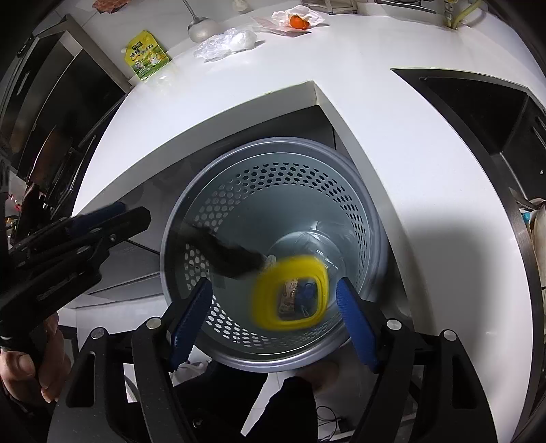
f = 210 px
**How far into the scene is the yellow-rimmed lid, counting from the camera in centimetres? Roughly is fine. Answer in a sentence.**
It's roughly 41 cm from the lens.

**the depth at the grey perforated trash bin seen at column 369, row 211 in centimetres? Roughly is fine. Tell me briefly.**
Around 18 cm.

